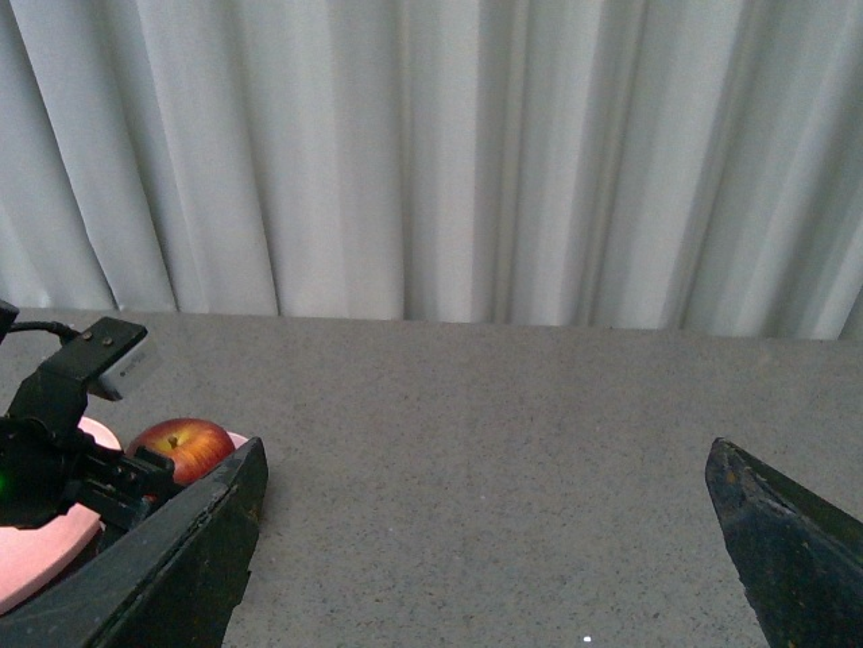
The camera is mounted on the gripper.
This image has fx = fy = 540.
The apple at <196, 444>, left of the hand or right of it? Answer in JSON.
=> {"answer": "left"}
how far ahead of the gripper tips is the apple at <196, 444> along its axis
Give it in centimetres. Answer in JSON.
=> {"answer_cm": 22.1}
